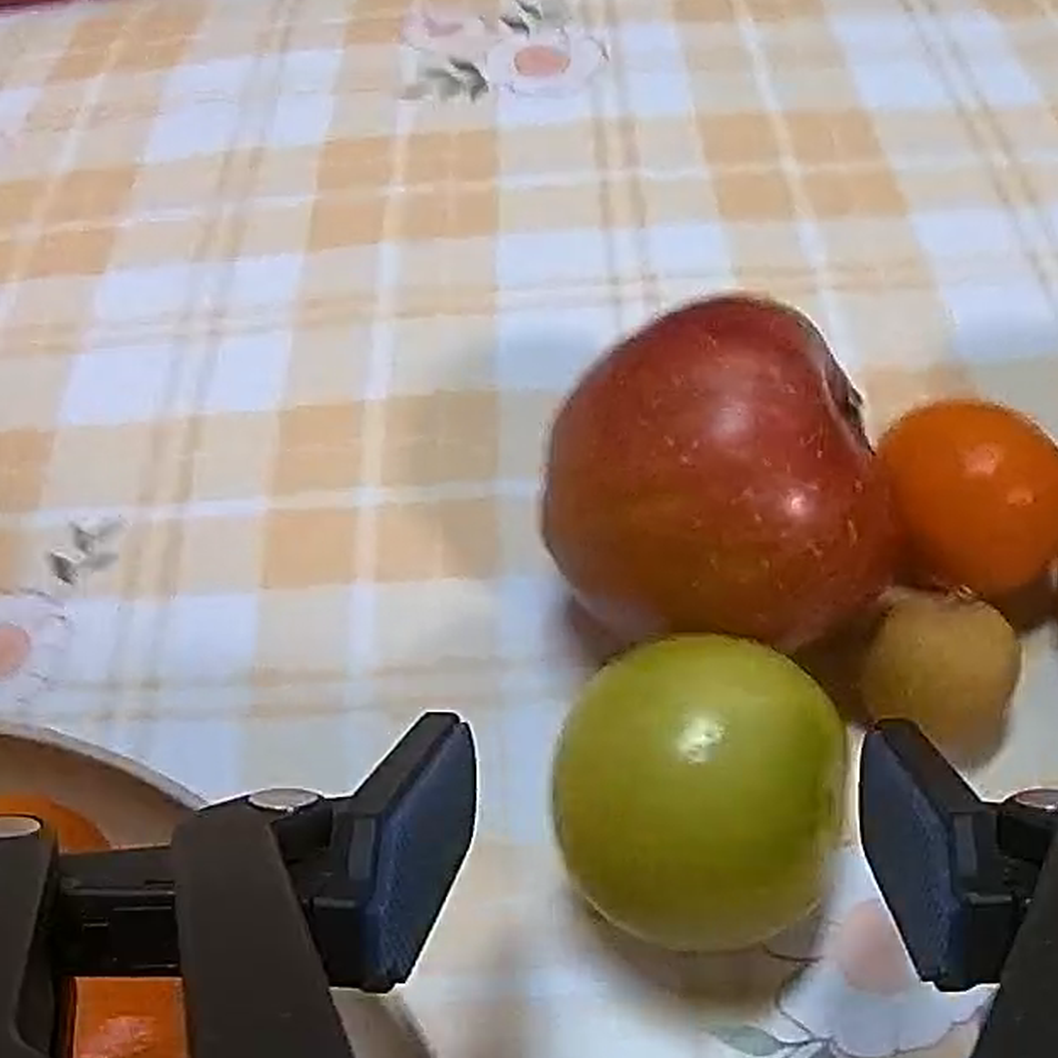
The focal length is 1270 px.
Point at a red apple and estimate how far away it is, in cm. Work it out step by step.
Location: (716, 468)
Edges: (551, 554), (864, 429)
Apparent size = sqrt((864 - 551)**2 + (554 - 429)**2) = 337 px
Real size ~ 5.5 cm
Distance = focal length * real size / apparent size = 1270 * 5.5 / 337 = 20.7 cm
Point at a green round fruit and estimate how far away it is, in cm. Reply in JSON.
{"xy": [699, 790], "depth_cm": 16.8}
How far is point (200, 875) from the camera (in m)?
0.089
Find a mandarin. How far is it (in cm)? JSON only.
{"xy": [979, 494], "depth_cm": 22.1}
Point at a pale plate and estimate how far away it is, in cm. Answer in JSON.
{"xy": [12, 743], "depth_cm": 18.4}
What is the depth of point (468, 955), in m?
0.193
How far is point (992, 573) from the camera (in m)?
0.222
